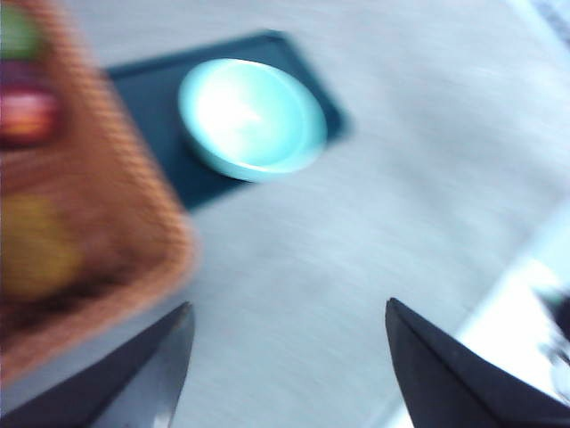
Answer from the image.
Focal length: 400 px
If the robot grabbed at the view's centre and missed the basket at pixel column 98, row 171, which way should the next attempt move, right or left?
Answer:
left
Seen from the wrist camera, should the robot steer its gripper left or right to retreat from the green fruit at pixel column 20, row 40?
Answer:
right
